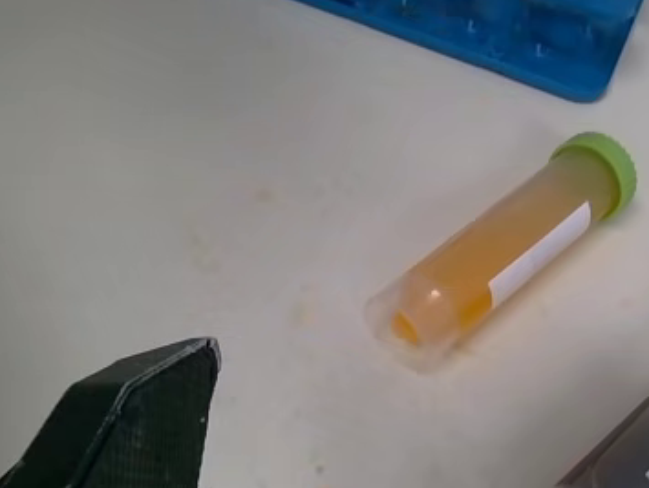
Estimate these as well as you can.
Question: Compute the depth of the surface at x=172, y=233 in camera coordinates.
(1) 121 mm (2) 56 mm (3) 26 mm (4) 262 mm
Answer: 4

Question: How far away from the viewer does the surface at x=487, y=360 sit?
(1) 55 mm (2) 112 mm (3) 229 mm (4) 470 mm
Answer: 3

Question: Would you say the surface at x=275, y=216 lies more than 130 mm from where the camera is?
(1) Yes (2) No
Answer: 1

